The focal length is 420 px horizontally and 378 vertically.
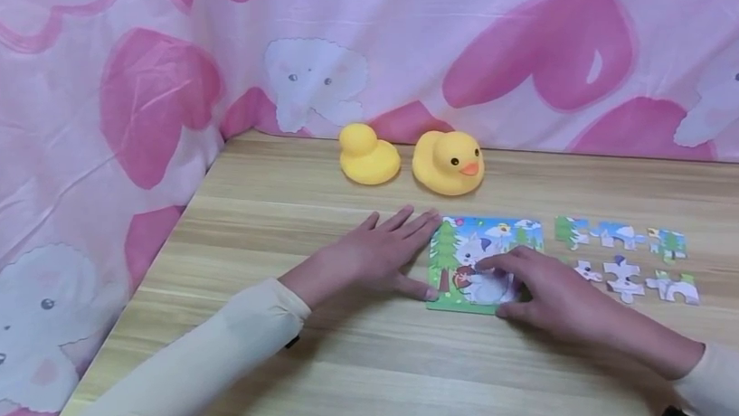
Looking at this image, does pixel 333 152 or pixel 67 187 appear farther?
pixel 333 152

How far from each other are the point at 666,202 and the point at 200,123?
70.1 centimetres

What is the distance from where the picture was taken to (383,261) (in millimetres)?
484

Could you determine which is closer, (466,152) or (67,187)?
(67,187)

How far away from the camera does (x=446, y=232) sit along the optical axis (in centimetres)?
58.6

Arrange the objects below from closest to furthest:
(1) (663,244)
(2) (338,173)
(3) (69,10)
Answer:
(3) (69,10) < (1) (663,244) < (2) (338,173)

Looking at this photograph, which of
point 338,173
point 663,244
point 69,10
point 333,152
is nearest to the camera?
point 69,10

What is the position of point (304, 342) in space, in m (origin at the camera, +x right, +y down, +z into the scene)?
(-0.075, 0.173, 0.515)

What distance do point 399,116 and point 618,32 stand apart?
31.4 cm

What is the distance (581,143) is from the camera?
62.5 centimetres

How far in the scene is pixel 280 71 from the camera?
627 mm

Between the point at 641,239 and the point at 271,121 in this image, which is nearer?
the point at 641,239

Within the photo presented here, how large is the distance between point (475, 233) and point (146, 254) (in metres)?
0.452

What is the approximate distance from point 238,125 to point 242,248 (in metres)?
0.261

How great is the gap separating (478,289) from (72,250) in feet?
1.509

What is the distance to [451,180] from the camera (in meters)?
0.590

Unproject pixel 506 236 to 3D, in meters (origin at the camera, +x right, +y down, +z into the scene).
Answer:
(0.186, 0.042, 0.569)

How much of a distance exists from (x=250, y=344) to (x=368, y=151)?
1.126 feet

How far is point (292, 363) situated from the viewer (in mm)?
504

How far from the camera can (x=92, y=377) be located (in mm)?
527

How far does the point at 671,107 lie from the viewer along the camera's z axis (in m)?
0.551

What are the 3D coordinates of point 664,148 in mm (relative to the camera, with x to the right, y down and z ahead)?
(441, -97, 601)

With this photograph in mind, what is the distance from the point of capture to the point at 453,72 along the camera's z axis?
0.564m
